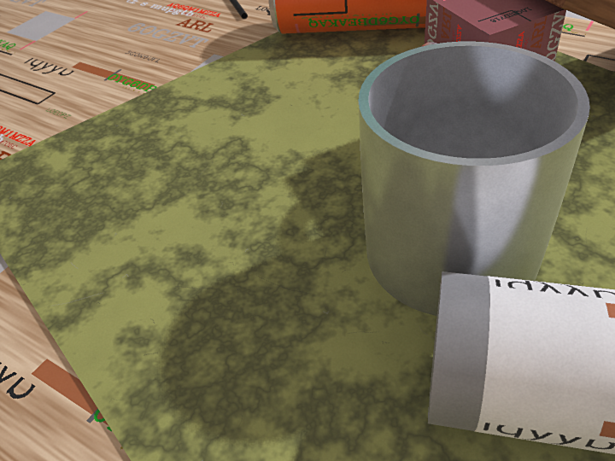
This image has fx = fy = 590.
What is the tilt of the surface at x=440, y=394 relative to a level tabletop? 68°
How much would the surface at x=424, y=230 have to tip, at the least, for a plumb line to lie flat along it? 1°
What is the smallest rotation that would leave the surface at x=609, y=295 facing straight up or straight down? 28°
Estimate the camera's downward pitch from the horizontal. 45°
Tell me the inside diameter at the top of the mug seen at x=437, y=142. 2.8 inches
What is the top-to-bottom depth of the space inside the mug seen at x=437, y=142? 2.9 inches
